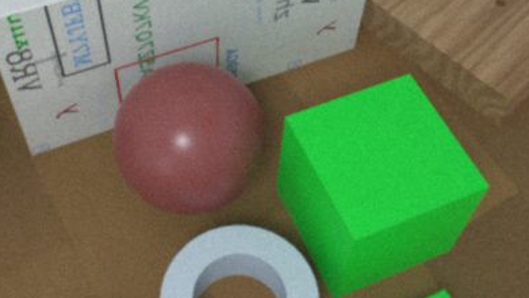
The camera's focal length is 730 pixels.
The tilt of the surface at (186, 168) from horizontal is 54 degrees.
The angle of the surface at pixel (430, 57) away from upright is 0 degrees.
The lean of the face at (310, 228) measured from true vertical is 0 degrees.
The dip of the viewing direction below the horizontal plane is 58 degrees.
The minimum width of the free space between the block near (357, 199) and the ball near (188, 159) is 0.6cm.
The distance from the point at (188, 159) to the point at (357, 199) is 5.7cm.
